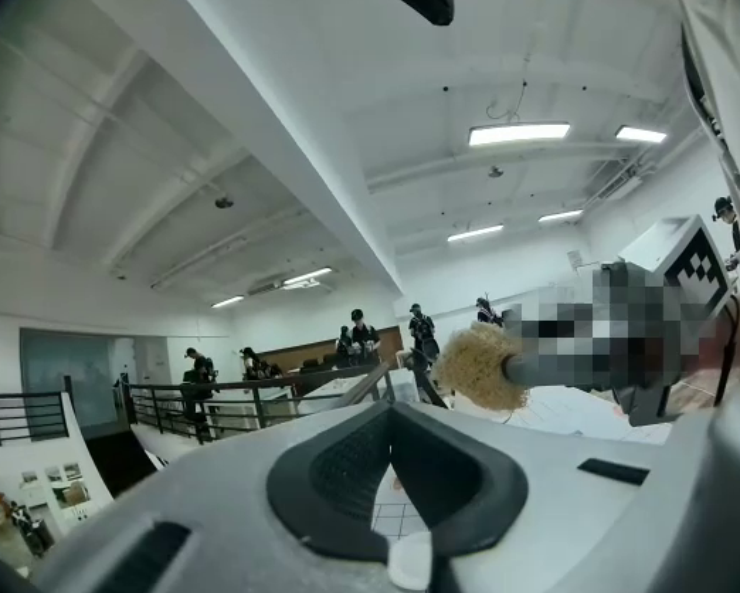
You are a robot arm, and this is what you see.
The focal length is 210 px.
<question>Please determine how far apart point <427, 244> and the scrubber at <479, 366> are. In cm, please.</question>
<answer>530.1 cm</answer>
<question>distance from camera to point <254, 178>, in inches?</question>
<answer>97.4 in</answer>
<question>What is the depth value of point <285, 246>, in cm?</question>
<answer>423.6 cm</answer>
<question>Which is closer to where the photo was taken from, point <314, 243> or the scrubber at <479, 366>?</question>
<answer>the scrubber at <479, 366></answer>
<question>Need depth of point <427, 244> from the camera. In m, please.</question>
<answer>5.109 m</answer>
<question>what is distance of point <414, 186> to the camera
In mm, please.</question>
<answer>3249 mm</answer>
